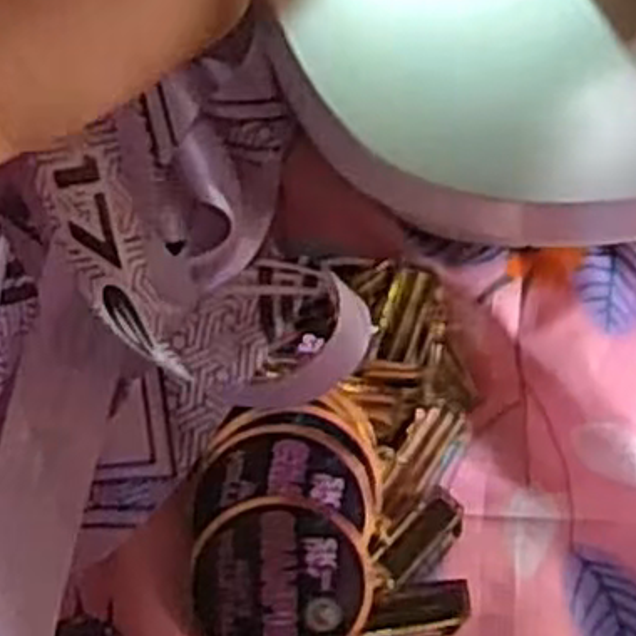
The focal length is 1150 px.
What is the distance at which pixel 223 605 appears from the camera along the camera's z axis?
31.1 cm

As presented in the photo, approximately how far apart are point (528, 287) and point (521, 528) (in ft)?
0.23

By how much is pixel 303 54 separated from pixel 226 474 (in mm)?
115

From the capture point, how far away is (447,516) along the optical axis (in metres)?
0.32

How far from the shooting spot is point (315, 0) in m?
0.27

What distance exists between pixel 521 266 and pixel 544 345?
2.8cm

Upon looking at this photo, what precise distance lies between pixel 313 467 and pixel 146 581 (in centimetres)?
5.5

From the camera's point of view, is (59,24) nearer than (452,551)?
Yes

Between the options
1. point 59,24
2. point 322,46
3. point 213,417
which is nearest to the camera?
point 59,24

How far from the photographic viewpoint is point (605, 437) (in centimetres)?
31.8

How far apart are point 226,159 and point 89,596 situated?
0.409ft

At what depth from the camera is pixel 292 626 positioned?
1.026 feet

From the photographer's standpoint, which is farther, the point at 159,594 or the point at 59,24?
the point at 159,594

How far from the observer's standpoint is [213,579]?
1.021ft

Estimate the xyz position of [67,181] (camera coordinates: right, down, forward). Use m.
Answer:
(-0.061, -0.033, 0.283)

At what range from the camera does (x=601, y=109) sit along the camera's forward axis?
0.27m

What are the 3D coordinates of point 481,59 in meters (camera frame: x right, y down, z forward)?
(0.038, -0.060, 0.272)

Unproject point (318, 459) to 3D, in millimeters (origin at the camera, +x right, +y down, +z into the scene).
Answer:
(0, 39, 313)

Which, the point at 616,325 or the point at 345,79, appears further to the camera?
the point at 616,325

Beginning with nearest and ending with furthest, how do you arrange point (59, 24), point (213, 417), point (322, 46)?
1. point (59, 24)
2. point (322, 46)
3. point (213, 417)

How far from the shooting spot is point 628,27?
0.27m

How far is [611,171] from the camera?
27.6 centimetres
